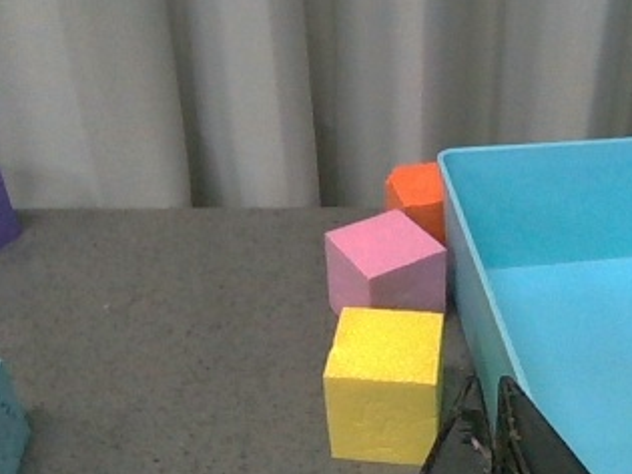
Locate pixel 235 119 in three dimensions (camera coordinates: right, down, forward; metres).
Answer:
(-0.066, -0.098, 0.677)

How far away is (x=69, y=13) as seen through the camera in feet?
2.00

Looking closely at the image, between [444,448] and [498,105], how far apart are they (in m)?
0.65

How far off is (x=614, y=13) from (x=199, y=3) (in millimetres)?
324

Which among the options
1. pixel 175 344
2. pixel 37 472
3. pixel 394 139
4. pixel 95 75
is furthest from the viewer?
pixel 394 139

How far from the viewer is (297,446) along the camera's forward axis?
464mm

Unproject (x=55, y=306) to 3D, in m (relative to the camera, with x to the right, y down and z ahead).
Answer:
(-0.186, 0.049, 0.598)

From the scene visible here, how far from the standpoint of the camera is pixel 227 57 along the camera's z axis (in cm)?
64.7

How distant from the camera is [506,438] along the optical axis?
8.4 cm

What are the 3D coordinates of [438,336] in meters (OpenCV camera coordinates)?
(0.068, 0.055, 0.439)

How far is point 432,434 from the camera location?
1.408 feet

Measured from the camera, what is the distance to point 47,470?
46.5 centimetres

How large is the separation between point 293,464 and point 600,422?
0.18 metres

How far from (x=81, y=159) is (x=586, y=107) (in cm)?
42.3

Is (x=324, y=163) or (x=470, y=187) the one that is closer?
(x=470, y=187)

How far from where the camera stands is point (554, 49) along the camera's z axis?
628 millimetres

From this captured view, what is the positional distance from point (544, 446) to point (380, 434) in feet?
1.20

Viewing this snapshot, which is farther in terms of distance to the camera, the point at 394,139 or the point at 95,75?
the point at 394,139

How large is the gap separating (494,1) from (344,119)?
0.16 metres

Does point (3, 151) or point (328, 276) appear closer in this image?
point (328, 276)

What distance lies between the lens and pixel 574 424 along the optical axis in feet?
1.50

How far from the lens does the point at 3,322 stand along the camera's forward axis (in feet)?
1.92

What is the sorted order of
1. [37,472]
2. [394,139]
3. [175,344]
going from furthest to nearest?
[394,139], [175,344], [37,472]
